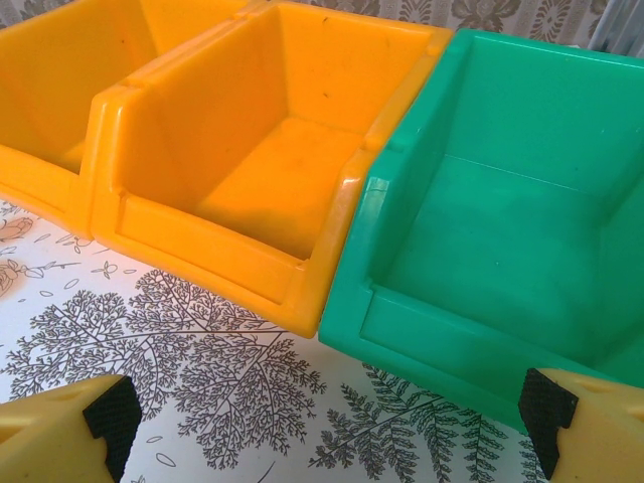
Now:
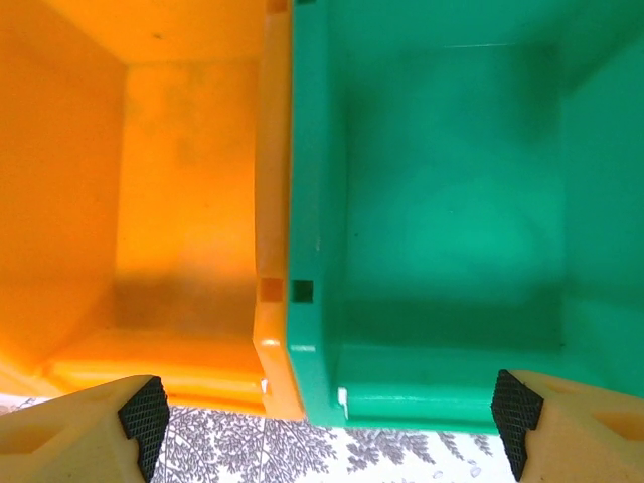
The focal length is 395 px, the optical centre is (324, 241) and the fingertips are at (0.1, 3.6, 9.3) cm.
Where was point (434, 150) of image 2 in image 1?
[490, 222]
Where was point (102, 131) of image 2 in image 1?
[255, 126]
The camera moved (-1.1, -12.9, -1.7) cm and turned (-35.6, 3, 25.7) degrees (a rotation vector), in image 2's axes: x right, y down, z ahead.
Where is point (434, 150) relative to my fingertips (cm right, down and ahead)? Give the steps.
Same point in image 1: (490, 222)
Lens distortion: small
Without the rotation = (490, 222) rotated by (35.6, -3, -25.7) degrees = (419, -160)
Shift in y = -160 - 150 = -310 px
Pixels from centre = -160 - 241 = -401 px
Depth = (focal length * move down - pixels from centre * move ahead) / shift = (395 * (-12.9) - (-401) * (-1.7)) / (-310) = (-5095.5 - 681.7) / (-310) = -5777.2 / (-310) = 18.6 cm
Right of the camera = (x - centre x) * depth / focal length = (434 - 324) * 18.6 / 395 = 5.2 cm
Down from the camera = (y - centre y) * depth / focal length = (150 - 241) * 18.6 / 395 = -4.3 cm
Offset = (right, down, depth) - fingertips = (5.2, -4.3, 18.6) - (0.1, 3.6, 9.3) = (5.1, -7.9, 9.3) cm
Between the fingers? no
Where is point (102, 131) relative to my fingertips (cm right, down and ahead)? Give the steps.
Same point in image 1: (255, 126)
Lens distortion: small
Without the rotation = (255, 126) rotated by (35.6, -3, -25.7) degrees = (55, -168)
Shift in y = -168 - 131 = -299 px
Pixels from centre = -168 - 241 = -409 px
Depth = (focal length * move down - pixels from centre * move ahead) / shift = (395 * (-12.9) - (-409) * (-1.7)) / (-299) = (-5095.5 - 695.3) / (-299) = -5790.8 / (-299) = 19.4 cm
Right of the camera ≈ -11.1 cm
Down from the camera ≈ -5.5 cm
Offset = (right, down, depth) - fingertips = (-11.1, -5.5, 19.4) - (0.1, 3.6, 9.3) = (-11.2, -9.1, 10.1) cm
Between the fingers? no
